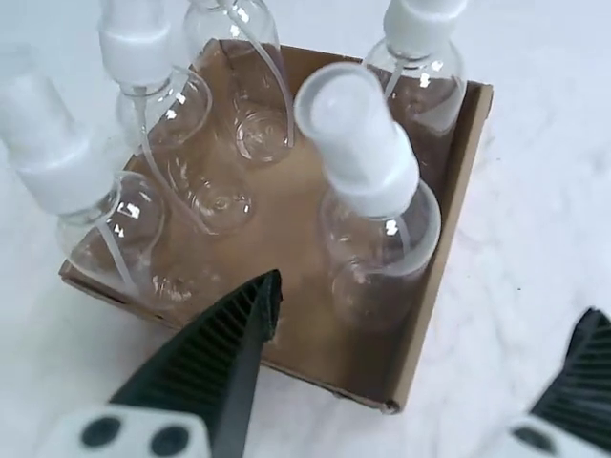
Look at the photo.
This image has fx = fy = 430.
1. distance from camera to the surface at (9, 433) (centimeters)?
Estimated at 21.2cm.
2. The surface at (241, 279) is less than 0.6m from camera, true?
yes
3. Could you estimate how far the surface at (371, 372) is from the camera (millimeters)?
Looks like 204mm.
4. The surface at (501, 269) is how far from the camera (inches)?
8.9in from the camera.
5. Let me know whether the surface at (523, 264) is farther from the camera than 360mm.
no
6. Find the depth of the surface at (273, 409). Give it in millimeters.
Somewhere near 208mm.
